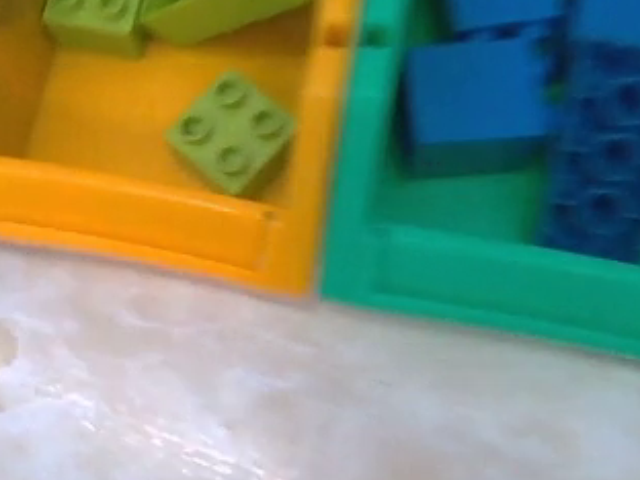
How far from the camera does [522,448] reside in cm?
25.0

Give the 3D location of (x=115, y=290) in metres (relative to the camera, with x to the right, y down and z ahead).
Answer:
(-0.068, 0.017, 0.266)

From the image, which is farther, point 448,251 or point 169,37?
point 169,37

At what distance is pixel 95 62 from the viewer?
11.17 inches

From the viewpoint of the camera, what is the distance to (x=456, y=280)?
0.22 meters

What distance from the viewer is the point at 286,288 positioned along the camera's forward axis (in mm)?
232

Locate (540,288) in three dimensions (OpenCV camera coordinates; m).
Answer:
(0.059, 0.013, 0.221)

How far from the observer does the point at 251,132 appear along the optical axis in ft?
0.83

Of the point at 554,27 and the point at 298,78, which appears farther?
the point at 298,78

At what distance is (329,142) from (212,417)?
0.335ft

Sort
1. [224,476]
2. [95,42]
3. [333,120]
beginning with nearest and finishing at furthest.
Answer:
[333,120]
[224,476]
[95,42]

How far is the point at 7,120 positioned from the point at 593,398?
0.677ft

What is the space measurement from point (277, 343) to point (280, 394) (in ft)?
0.05

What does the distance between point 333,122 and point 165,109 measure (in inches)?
3.89

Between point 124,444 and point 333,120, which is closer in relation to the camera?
point 333,120

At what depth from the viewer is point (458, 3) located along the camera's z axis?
0.25 m

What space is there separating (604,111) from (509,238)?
0.05m

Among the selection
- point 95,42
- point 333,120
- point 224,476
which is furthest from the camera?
point 95,42

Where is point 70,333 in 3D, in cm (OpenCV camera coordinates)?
(-8.3, 3.1, 26.2)

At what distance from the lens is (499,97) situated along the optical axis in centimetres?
24.3

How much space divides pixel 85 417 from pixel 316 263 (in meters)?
0.10

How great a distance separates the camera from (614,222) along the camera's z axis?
0.24 metres

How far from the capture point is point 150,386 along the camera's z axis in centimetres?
25.7
